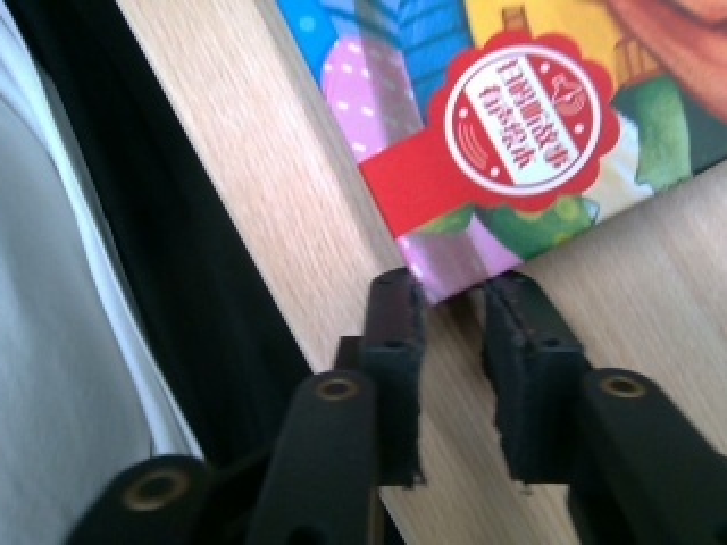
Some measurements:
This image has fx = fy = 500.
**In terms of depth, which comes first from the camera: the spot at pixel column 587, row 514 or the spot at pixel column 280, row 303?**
the spot at pixel column 587, row 514

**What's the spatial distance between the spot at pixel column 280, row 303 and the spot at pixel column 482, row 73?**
~7.1 cm

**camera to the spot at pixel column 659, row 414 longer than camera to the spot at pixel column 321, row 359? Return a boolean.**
false

